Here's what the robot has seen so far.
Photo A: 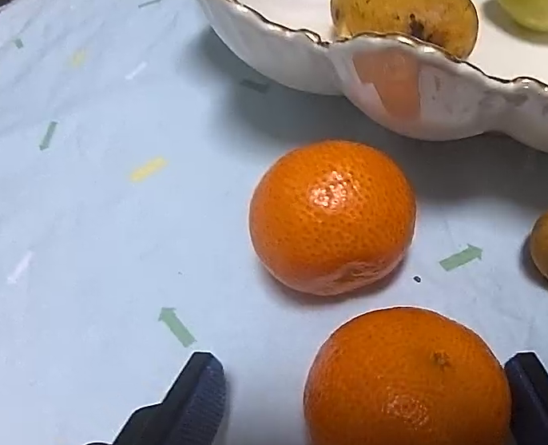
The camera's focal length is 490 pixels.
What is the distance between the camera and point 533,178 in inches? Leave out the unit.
6.1

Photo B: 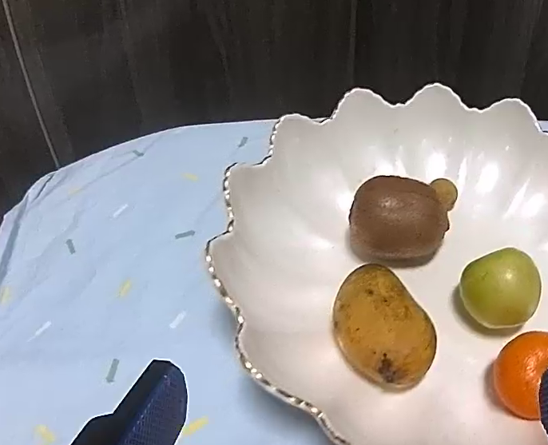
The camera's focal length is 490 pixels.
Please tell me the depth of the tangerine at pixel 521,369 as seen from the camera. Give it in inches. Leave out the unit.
8.3

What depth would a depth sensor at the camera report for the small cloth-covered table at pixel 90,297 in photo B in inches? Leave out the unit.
12.4

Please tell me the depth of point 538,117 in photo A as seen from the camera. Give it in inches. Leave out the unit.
4.3

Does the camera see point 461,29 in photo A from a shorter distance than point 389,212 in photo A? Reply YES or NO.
NO

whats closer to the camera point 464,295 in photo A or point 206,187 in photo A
point 464,295 in photo A

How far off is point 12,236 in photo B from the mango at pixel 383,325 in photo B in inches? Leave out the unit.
11.4

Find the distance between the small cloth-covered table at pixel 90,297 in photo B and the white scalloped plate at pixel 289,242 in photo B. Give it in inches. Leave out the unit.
5.6

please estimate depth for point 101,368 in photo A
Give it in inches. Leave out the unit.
5.4

